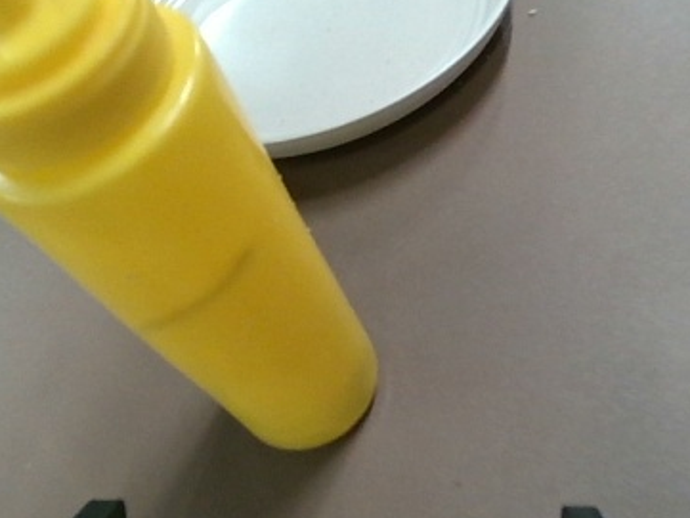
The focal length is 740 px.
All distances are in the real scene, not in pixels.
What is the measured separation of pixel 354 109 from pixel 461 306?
9.6 cm

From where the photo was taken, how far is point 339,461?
0.22 m

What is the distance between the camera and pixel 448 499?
0.20 meters

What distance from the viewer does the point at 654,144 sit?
0.837 ft

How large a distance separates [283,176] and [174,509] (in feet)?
0.42

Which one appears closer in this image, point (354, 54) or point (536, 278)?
point (536, 278)

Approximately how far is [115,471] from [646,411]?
16.3 centimetres

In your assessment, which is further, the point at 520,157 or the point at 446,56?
the point at 446,56

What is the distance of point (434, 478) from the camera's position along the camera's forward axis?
0.687ft

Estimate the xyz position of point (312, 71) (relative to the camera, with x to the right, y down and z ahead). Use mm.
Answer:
(-13, -80, 316)

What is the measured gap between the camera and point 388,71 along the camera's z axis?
301 millimetres

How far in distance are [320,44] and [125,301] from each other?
0.21 meters

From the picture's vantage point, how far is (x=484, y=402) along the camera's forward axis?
219mm

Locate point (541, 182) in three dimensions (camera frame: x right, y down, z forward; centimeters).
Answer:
(7.0, -2.7, 25.9)

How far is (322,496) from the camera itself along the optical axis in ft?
0.71

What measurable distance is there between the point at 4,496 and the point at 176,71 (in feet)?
0.60

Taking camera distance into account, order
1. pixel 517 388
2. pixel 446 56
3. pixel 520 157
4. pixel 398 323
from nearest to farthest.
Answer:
pixel 517 388, pixel 398 323, pixel 520 157, pixel 446 56

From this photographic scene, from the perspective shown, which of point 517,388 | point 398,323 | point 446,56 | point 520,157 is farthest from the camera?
point 446,56

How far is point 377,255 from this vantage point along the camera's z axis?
259mm

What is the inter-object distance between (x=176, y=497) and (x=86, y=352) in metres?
0.07

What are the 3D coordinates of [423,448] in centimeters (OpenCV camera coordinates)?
(2.3, 5.5, 21.6)

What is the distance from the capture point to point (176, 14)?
12.1cm

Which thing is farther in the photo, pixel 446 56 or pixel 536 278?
pixel 446 56
